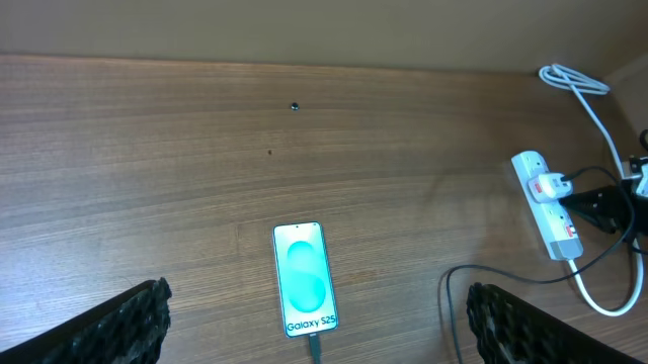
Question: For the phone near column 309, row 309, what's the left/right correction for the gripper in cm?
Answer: 2.0 cm to the left to line up with the phone near column 309, row 309.

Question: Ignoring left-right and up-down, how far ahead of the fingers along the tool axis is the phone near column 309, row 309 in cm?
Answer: 23.9 cm along the approach axis.

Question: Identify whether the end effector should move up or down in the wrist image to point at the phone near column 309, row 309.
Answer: Down from the camera's view.

